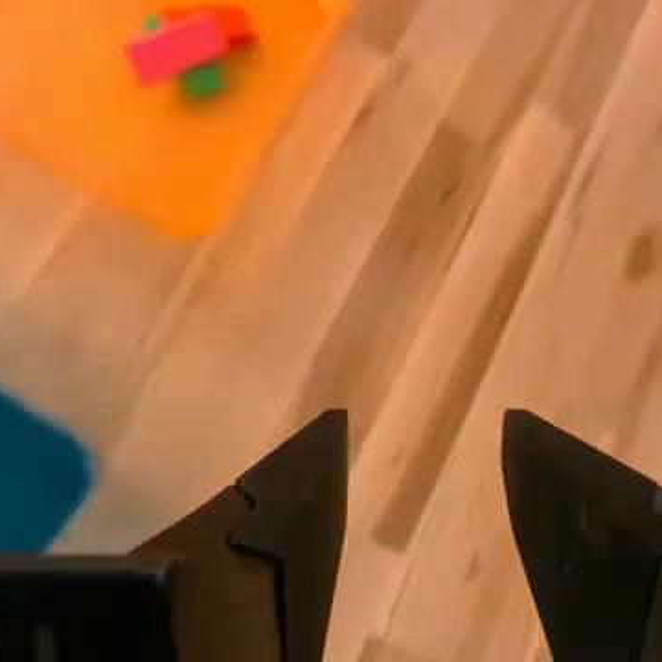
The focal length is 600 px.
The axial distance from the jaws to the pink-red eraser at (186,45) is 0.237 metres.
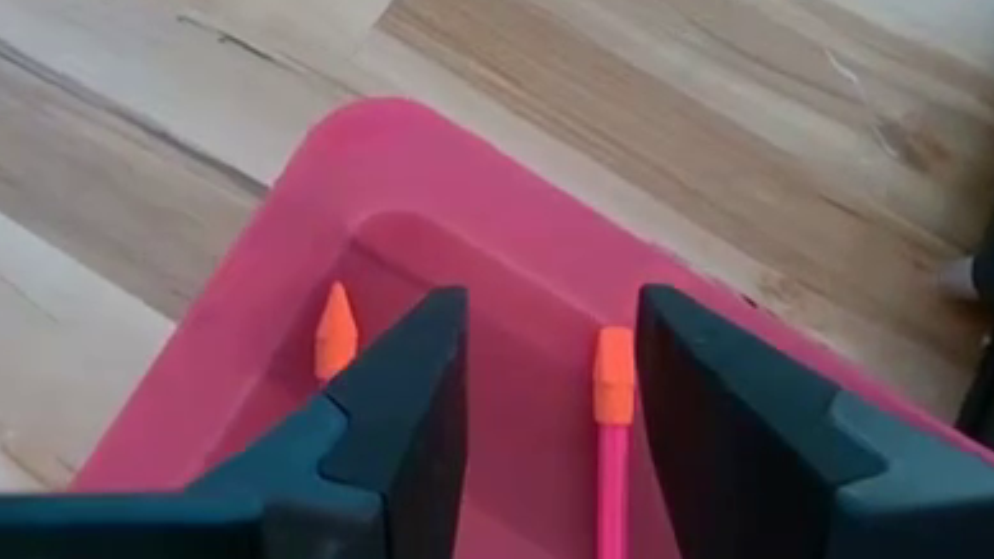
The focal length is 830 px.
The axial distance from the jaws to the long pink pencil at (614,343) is 0.101 metres.
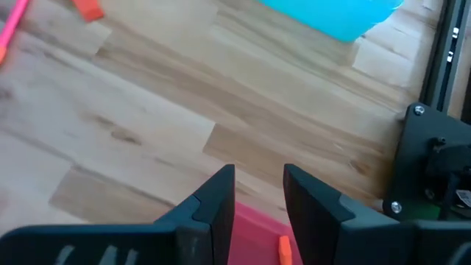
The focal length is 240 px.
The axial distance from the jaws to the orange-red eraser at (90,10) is 0.186 metres.
